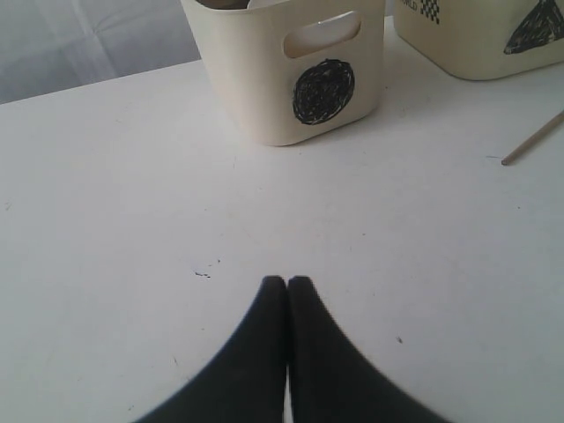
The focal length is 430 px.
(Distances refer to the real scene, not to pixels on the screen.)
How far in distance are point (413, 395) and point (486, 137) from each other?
0.902ft

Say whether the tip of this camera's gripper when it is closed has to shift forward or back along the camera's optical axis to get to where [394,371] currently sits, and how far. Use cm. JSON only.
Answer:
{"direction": "forward", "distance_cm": 13.5}

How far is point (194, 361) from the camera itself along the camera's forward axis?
0.282 meters

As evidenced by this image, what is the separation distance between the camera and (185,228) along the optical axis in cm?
39.2

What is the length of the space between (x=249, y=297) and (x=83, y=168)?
29.8 centimetres

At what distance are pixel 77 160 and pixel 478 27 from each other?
1.538 ft

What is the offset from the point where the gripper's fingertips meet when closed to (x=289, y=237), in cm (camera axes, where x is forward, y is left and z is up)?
(24.1, -0.6, -0.6)

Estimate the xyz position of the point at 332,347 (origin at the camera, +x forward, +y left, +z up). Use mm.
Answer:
(81, -10, -29)

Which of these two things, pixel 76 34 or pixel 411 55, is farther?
pixel 76 34

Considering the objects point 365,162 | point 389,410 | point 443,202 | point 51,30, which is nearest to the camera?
point 389,410

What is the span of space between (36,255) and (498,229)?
15.45 inches

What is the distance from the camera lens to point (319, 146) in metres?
0.461

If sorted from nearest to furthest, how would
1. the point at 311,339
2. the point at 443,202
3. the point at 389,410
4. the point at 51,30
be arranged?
1. the point at 389,410
2. the point at 311,339
3. the point at 443,202
4. the point at 51,30

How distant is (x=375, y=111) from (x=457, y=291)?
0.258 metres

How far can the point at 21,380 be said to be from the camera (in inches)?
11.52

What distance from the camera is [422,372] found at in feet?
0.825

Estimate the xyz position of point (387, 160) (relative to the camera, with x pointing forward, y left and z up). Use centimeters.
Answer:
(42.1, -10.4, 3.0)

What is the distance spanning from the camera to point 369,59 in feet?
1.421

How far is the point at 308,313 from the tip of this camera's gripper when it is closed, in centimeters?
2.7

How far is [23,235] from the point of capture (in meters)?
0.424

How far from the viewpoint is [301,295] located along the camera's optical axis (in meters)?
0.103

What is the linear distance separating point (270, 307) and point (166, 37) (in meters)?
0.721

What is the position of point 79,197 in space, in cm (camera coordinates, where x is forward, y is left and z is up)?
(46.0, 21.1, -0.6)

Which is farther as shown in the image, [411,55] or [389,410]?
[411,55]

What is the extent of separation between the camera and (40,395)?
0.281m

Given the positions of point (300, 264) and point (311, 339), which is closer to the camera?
point (311, 339)

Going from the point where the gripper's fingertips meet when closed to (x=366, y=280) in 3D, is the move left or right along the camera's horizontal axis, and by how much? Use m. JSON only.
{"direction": "right", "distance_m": 0.060}
